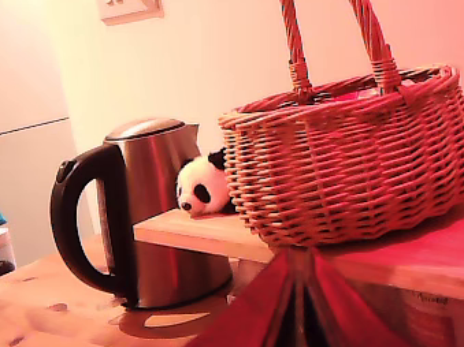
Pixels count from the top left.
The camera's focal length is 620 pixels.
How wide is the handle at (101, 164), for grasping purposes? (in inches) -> 3.4
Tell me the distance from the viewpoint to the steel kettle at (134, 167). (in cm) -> 73.7
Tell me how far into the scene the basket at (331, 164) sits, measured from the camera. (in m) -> 0.468
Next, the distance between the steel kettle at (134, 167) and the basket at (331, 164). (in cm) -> 34.4
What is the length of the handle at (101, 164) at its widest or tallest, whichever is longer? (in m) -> 0.161
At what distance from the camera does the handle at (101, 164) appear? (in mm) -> 724
